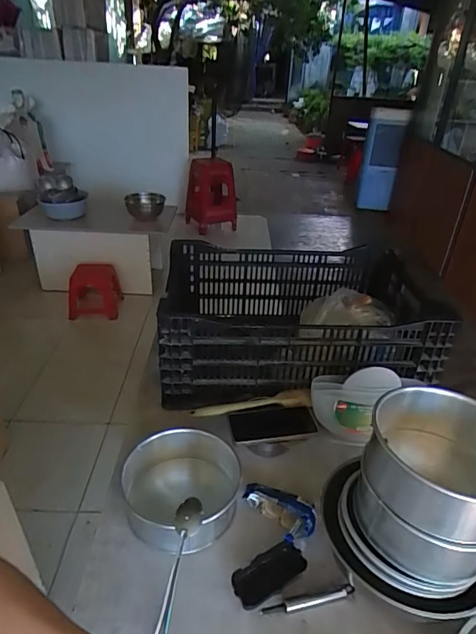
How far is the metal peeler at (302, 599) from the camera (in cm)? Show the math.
Edges: (261, 613), (355, 589)
True size: about 13.3 cm
Size in the image = sqrt((355 - 261)^2 + (613 - 589)^2) = 97 px
Focal length: about 430 px
Distance = focal length * true size / size in the image = 430 * 13.3 / 97 = 59.0 cm
